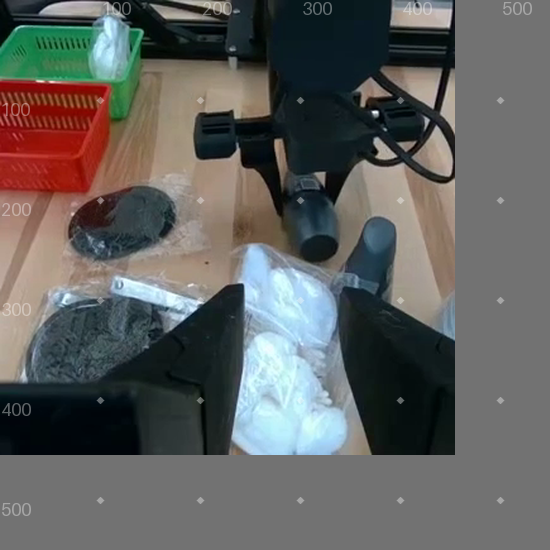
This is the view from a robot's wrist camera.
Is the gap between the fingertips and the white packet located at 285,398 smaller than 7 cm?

no

